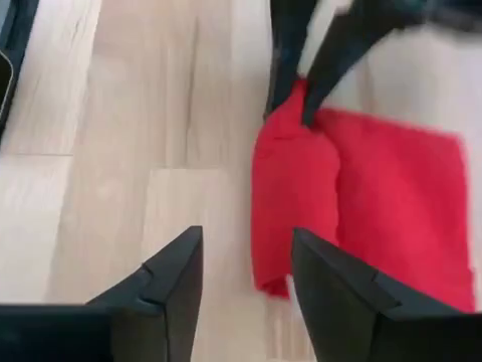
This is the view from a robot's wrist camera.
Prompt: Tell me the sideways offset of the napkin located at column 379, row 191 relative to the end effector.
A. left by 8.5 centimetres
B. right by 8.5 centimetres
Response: B.

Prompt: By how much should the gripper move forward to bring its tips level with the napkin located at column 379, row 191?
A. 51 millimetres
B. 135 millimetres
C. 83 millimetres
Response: C.

